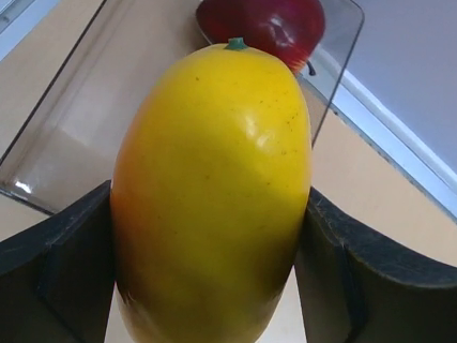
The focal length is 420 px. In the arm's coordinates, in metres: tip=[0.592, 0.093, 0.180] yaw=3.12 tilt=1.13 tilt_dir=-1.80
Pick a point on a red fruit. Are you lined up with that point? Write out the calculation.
Red fruit: at (263, 14)
Spot straight below the gripper: (207, 188)
Error right in the picture ≈ 0.071 m
Error up in the picture ≈ 0.124 m
Picture right, in the arm's axes = (cos(yaw), sin(yaw)) = (cos(3.12), sin(3.12)) = (-1.000, 0.022)
Picture up, in the arm's axes = (-sin(yaw), cos(yaw)) = (-0.022, -1.000)
Move = error right · picture right + error up · picture up = 0.071 · (-1.000, 0.022) + 0.124 · (-0.022, -1.000) = (-0.074, -0.122) m
New position = tip + move = (0.592, 0.093) + (-0.074, -0.122) = (0.518, -0.029) m
Length of the move = √((-0.074)² + (-0.122)²) = 0.143 m
Lined up (within 0.02 m)? 0.143 ≥ 0.02, so no
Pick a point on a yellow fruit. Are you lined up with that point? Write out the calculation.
Yellow fruit: at (210, 191)
Spot straight below the gripper: (207, 188)
Error right in the picture ≈ -0.016 m
Error up in the picture ≈ -0.004 m
Picture right, in the arm's axes = (cos(yaw), sin(yaw)) = (cos(3.12), sin(3.12)) = (-1.000, 0.022)
Picture up, in the arm's axes = (-sin(yaw), cos(yaw)) = (-0.022, -1.000)
Move = error right · picture right + error up · picture up = -0.016 · (-1.000, 0.022) + (-0.004) · (-0.022, -1.000) = (0.016, 0.004) m
New position = tip + move = (0.592, 0.093) + (0.016, 0.004) = (0.608, 0.097) m
Length of the move = √(0.016² + 0.004²) = 0.016 m
Lined up (within 0.02 m)? 0.016 < 0.02, so yes
